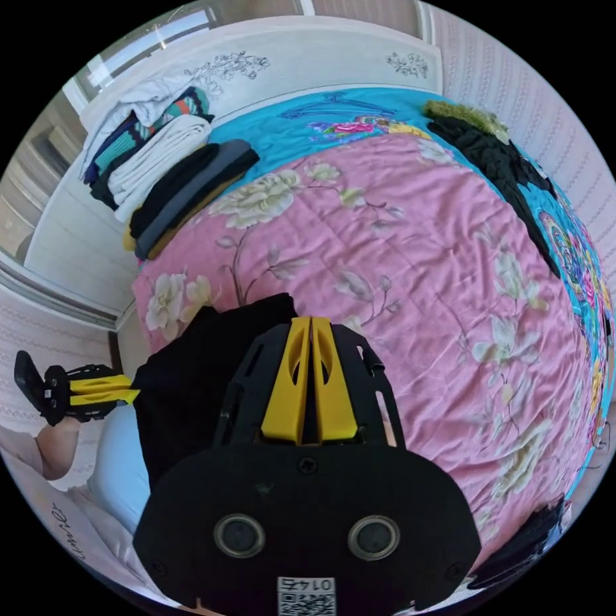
Which one's nearer, the surface at (151,264) or the surface at (393,300)? the surface at (393,300)
Distance between the surface at (151,264) and the surface at (385,337) please
No need to be exact. about 518 mm
What's the distance to the surface at (464,397) from the camera position? No need to be exact. about 198 mm
Could you estimate how far the surface at (385,337) is from the camera? No need to be exact. about 237 mm
depth from camera for the surface at (384,312)
No need to be exact. about 247 mm
How far into the scene is the surface at (454,363), counting from the camera? No need to be exact. about 215 mm
